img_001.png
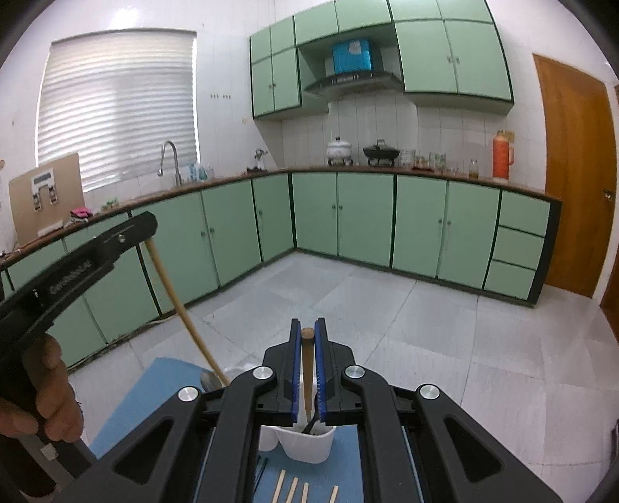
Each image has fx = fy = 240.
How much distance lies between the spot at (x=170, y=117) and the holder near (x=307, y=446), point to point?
7.2 ft
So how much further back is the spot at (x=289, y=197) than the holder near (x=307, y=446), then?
6.3 ft
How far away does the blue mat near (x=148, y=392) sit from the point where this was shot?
1.1 ft
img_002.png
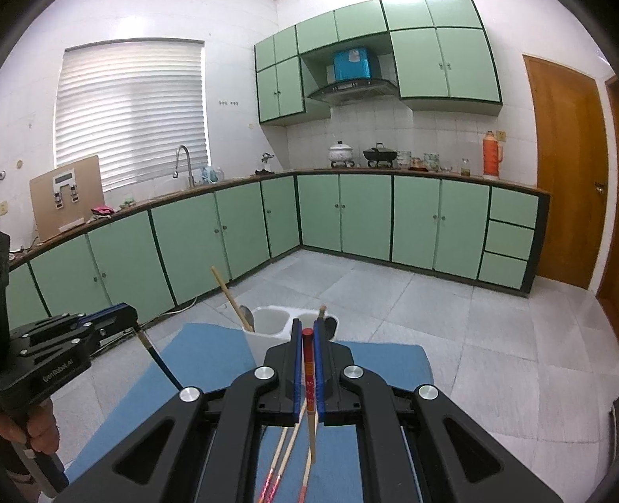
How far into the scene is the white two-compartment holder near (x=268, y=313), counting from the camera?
1.4 ft
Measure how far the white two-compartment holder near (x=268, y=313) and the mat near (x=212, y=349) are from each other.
0.6 ft
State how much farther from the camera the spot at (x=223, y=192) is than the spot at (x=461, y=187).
0.9 ft
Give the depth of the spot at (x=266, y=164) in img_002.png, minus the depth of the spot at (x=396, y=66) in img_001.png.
2.8 ft
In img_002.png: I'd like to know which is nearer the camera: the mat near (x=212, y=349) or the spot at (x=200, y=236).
the mat near (x=212, y=349)
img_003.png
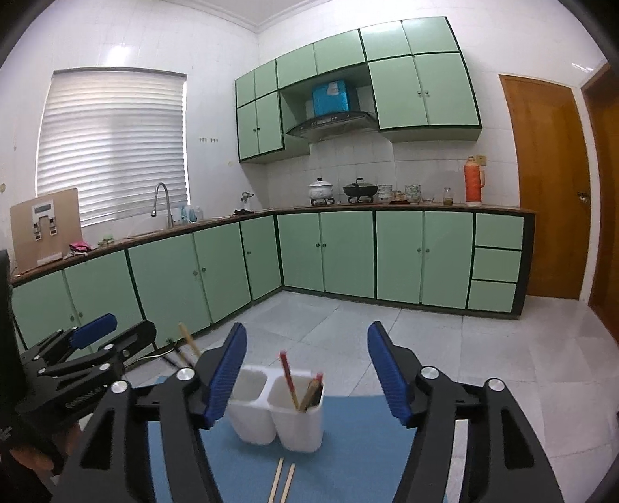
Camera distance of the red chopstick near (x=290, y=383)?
0.8 ft
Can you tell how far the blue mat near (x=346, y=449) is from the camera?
0.9 ft
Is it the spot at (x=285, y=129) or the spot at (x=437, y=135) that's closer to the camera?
the spot at (x=437, y=135)
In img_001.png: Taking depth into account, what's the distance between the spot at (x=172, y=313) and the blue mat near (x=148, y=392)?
4.0 ft
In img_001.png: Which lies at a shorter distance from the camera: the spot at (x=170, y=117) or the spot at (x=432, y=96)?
the spot at (x=432, y=96)
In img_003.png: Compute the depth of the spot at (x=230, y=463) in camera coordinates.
0.8 ft
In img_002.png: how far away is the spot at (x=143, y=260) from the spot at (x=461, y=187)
6.9 ft
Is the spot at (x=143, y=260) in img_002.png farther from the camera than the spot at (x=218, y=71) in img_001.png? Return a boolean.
false
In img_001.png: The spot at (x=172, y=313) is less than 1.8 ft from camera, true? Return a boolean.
false
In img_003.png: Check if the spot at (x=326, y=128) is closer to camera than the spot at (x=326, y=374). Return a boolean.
false
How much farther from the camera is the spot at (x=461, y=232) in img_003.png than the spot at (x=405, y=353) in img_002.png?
3.1 ft
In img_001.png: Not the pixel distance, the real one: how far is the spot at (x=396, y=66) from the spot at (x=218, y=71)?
5.4 ft
